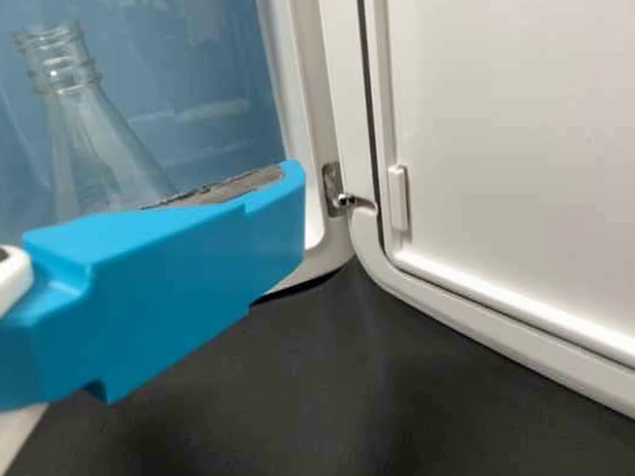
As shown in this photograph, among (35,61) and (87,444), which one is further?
(35,61)

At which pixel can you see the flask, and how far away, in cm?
(91, 134), 31.6 cm

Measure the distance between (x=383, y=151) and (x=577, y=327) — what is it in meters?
0.12

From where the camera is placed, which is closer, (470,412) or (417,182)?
(470,412)

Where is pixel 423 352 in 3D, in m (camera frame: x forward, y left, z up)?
(0.264, -0.054, -0.058)

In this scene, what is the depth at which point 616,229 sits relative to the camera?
188 millimetres

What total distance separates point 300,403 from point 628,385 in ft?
0.45

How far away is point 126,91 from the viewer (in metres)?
0.46

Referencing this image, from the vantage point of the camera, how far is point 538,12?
0.593 ft

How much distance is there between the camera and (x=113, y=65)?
44.3cm

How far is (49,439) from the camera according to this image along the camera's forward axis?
10.20 inches

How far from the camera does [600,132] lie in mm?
179

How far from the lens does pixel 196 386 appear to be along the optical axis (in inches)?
10.73

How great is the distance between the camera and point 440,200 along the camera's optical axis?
25.1cm

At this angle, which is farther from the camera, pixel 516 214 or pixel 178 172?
pixel 178 172

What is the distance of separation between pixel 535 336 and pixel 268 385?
0.423 ft

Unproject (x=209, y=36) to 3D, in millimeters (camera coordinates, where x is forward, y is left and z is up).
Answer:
(450, 92, 173)

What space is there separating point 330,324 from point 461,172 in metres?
0.12
